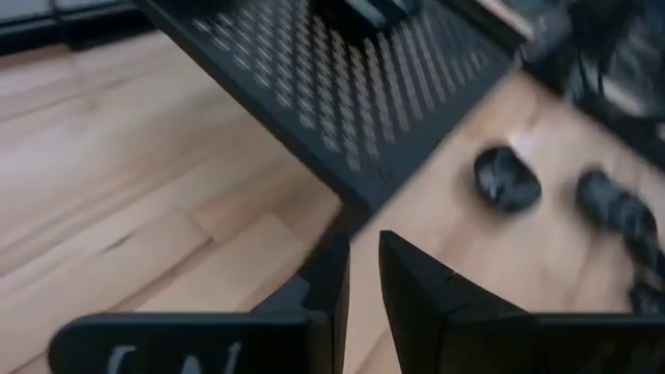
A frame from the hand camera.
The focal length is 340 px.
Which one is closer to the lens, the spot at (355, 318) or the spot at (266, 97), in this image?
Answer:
the spot at (266, 97)
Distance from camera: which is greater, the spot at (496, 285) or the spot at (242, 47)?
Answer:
the spot at (496, 285)
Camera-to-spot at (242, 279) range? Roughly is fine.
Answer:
250 millimeters
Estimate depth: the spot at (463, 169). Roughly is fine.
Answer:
394 millimeters
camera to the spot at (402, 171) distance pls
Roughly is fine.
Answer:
170 millimeters
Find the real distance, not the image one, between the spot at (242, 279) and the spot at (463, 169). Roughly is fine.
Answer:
278 millimeters
